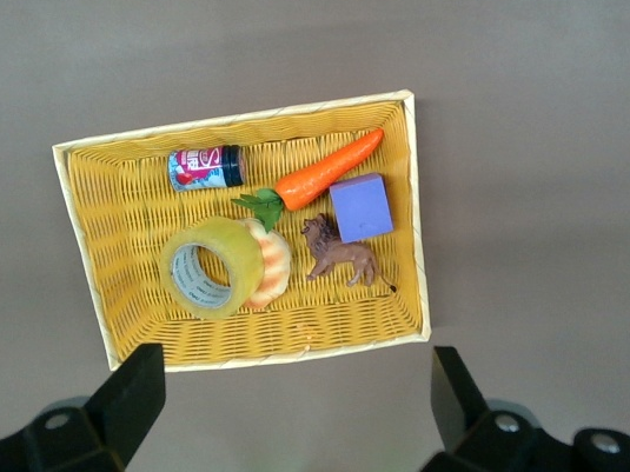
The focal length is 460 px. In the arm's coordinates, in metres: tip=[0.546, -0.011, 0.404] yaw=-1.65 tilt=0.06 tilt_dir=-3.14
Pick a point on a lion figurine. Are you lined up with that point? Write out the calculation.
Lion figurine: at (325, 245)
Going straight down, the gripper lands at: (318, 186)
Error right in the picture ~ 0.008 m
Error up in the picture ~ -0.074 m
Picture right, in the arm's axes = (cos(yaw), sin(yaw)) = (cos(-1.65), sin(-1.65)) = (-0.079, -0.997)
Picture up, in the arm's axes = (-sin(yaw), cos(yaw)) = (0.997, -0.079)
Move = error right * picture right + error up * picture up = 0.008 * (-0.079, -0.997) + (-0.074) * (0.997, -0.079) = (-0.074, -0.002) m
New position = tip + move = (0.546, -0.011) + (-0.074, -0.002) = (0.472, -0.013) m
Length of the move = sqrt((-0.074)**2 + (-0.002)**2) = 0.074 m
Lined up (within 0.02 m)? 0.074 >= 0.02, so no
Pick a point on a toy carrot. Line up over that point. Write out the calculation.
Toy carrot: at (302, 186)
Going straight down, the gripper lands at: (318, 186)
Error right in the picture ~ -0.019 m
Error up in the picture ~ -0.001 m
Picture right, in the arm's axes = (cos(yaw), sin(yaw)) = (cos(-1.65), sin(-1.65)) = (-0.079, -0.997)
Picture up, in the arm's axes = (-sin(yaw), cos(yaw)) = (0.997, -0.079)
Move = error right * picture right + error up * picture up = -0.019 * (-0.079, -0.997) + (-0.001) * (0.997, -0.079) = (0.001, 0.019) m
New position = tip + move = (0.546, -0.011) + (0.001, 0.019) = (0.547, 0.008) m
Length of the move = sqrt(0.001**2 + 0.019**2) = 0.019 m
Lined up to begin with (within 0.02 m)? 0.019 < 0.02, so yes
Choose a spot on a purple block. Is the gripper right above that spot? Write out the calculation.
Purple block: at (359, 198)
Going straight down, the gripper lands at: (318, 186)
Error right in the picture ~ 0.046 m
Error up in the picture ~ -0.010 m
Picture right, in the arm's axes = (cos(yaw), sin(yaw)) = (cos(-1.65), sin(-1.65)) = (-0.079, -0.997)
Picture up, in the arm's axes = (-sin(yaw), cos(yaw)) = (0.997, -0.079)
Move = error right * picture right + error up * picture up = 0.046 * (-0.079, -0.997) + (-0.010) * (0.997, -0.079) = (-0.014, -0.045) m
New position = tip + move = (0.546, -0.011) + (-0.014, -0.045) = (0.532, -0.056) m
Length of the move = sqrt((-0.014)**2 + (-0.045)**2) = 0.047 m
Lined up (within 0.02 m)? 0.047 >= 0.02, so no
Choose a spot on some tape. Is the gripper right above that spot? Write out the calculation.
Tape: at (205, 298)
Going straight down, the gripper lands at: (318, 186)
Error right in the picture ~ -0.136 m
Error up in the picture ~ -0.133 m
Picture right, in the arm's axes = (cos(yaw), sin(yaw)) = (cos(-1.65), sin(-1.65)) = (-0.079, -0.997)
Picture up, in the arm's axes = (-sin(yaw), cos(yaw)) = (0.997, -0.079)
Move = error right * picture right + error up * picture up = -0.136 * (-0.079, -0.997) + (-0.133) * (0.997, -0.079) = (-0.122, 0.146) m
New position = tip + move = (0.546, -0.011) + (-0.122, 0.146) = (0.424, 0.135) m
Length of the move = sqrt((-0.122)**2 + 0.146**2) = 0.190 m
Lined up (within 0.02 m)? 0.190 >= 0.02, so no
